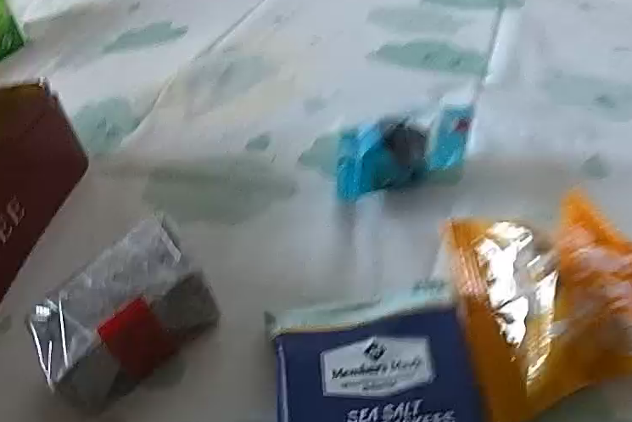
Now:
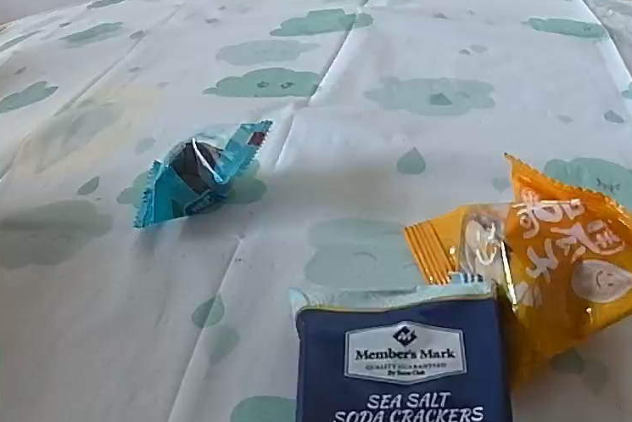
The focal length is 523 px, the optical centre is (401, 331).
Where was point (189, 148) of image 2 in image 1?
[402, 127]
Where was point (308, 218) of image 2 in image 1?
[510, 210]
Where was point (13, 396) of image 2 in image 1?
[205, 365]
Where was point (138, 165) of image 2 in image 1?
[314, 128]
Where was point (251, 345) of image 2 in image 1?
hidden
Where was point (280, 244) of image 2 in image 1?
hidden
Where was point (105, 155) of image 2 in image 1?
[270, 111]
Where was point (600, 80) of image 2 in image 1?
out of view
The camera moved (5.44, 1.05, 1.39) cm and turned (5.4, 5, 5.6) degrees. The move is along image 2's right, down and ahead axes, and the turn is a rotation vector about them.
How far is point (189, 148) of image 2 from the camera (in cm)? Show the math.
Same point in image 1: (402, 127)
Lens distortion: too large to triangulate
Depth by eye ≈ 17.4 cm
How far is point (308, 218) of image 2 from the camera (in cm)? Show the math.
Same point in image 1: (510, 210)
Lens distortion: small
With the camera's turn undone = (510, 210) rotated by (-5.4, -5, -5.6) degrees = (452, 255)
Shift in x = 452 − 308 = 144 px
Pixels from centre = 452 − 401 = 51 px
Depth = (focal length × move right − pixels from centre × move ahead) / shift = (523 × 5.44 − 51 × 1.39) / 144 = (2845.12 − 70.89) / 144 = 2774.23 / 144 = 19.3 cm
